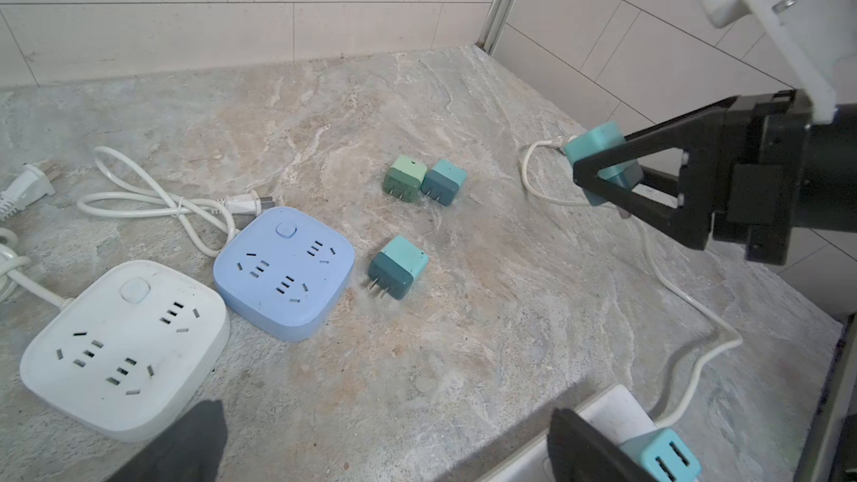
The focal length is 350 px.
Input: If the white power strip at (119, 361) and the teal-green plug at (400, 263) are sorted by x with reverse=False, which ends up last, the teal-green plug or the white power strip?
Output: The teal-green plug.
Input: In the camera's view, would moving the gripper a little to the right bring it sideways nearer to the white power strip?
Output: No.
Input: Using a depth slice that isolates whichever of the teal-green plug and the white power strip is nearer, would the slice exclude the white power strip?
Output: No.
